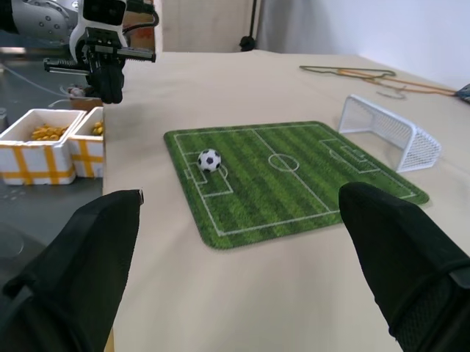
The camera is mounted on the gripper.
Prompt: For a two-finger grasp, how wide is the soccer ball?
Response: 2.2 centimeters

Prompt: How far does the camera sit from the soccer ball?
Response: 28.2 centimeters

